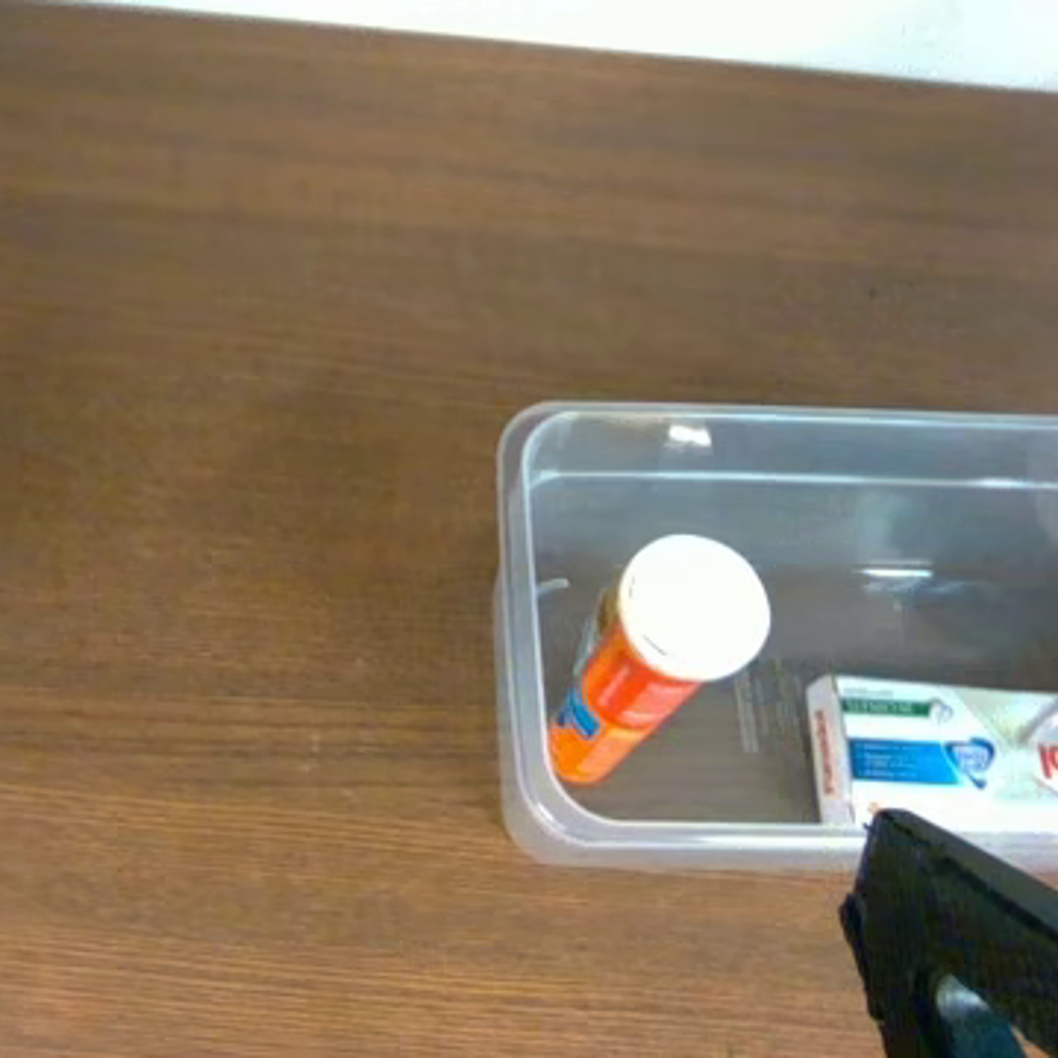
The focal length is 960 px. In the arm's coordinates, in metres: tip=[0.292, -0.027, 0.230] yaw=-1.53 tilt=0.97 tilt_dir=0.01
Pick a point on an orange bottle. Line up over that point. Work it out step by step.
Orange bottle: at (653, 662)
Spot straight below the gripper: (359, 1005)
Error right in the image ≈ 0.063 m
Error up in the image ≈ 0.064 m
Image right, in the arm's axes = (cos(yaw), sin(yaw)) = (cos(-1.53), sin(-1.53)) = (0.041, -0.999)
Image up, in the arm's axes = (-sin(yaw), cos(yaw)) = (0.999, 0.041)
Move = error right × image right + error up × image up = 0.063 × (0.041, -0.999) + 0.064 × (0.999, 0.041) = (0.067, -0.060) m
Target = tip + move = (0.292, -0.027) + (0.067, -0.060) = (0.359, -0.087) m
Distance to move = √(0.067² + (-0.060)²) = 0.090 m
Lined up to begin with (within 0.02 m)? 0.090 ≥ 0.02, so no
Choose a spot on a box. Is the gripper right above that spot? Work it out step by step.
Box: at (988, 747)
Spot straight below the gripper: (359, 1005)
Error right in the image ≈ 0.212 m
Error up in the image ≈ 0.080 m
Image right, in the arm's axes = (cos(yaw), sin(yaw)) = (cos(-1.53), sin(-1.53)) = (0.041, -0.999)
Image up, in the arm's axes = (-sin(yaw), cos(yaw)) = (0.999, 0.041)
Move = error right × image right + error up × image up = 0.212 × (0.041, -0.999) + 0.080 × (0.999, 0.041) = (0.089, -0.209) m
Target = tip + move = (0.292, -0.027) + (0.089, -0.209) = (0.381, -0.236) m
Distance to move = √(0.089² + (-0.209)²) = 0.227 m
Lined up (within 0.02 m)? 0.227 ≥ 0.02, so no
